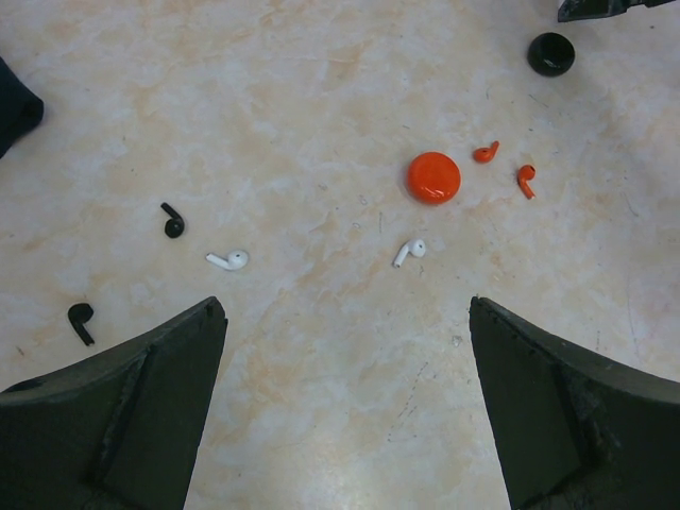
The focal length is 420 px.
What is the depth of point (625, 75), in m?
0.461
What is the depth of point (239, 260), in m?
0.337
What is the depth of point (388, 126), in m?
0.400
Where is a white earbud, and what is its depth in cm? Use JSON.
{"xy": [414, 247], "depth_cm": 35.8}
